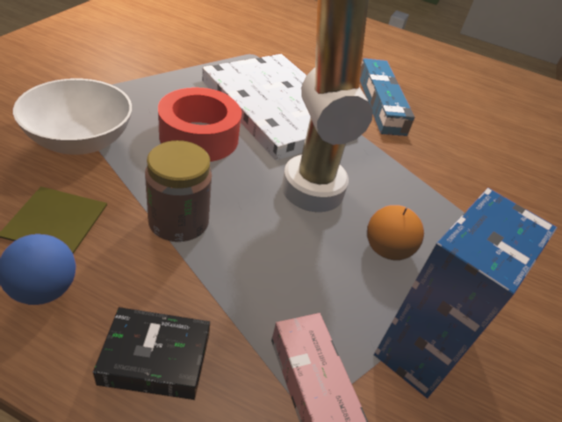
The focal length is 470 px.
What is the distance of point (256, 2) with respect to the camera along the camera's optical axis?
108.7 centimetres

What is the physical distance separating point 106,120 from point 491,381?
1.905ft

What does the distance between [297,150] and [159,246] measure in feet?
0.844

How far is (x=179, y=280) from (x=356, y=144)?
0.367m

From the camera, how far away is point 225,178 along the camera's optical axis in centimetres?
63.5

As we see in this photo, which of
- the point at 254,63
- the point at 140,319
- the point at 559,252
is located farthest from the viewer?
the point at 254,63

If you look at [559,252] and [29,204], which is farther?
[559,252]

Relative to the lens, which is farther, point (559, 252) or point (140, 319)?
point (559, 252)

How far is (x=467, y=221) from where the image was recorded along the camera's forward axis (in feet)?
1.253

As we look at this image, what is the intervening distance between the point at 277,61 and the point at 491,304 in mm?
613

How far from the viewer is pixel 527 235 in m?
0.380

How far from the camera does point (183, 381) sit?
402mm

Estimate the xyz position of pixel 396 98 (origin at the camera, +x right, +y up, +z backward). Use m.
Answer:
(0.191, 0.185, -0.783)

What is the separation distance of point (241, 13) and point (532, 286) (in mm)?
792

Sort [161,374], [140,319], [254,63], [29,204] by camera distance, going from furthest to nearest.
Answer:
[254,63], [29,204], [140,319], [161,374]

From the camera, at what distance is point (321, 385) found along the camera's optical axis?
1.339 feet

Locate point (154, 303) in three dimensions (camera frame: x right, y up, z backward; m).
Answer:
(-0.129, -0.094, -0.482)

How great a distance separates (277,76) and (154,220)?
0.389 m

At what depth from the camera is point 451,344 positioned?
0.396 m

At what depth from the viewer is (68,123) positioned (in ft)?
2.166

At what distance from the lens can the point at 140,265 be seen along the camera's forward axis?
0.513 m

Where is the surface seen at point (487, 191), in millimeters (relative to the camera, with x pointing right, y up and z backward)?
(181, 17, -414)
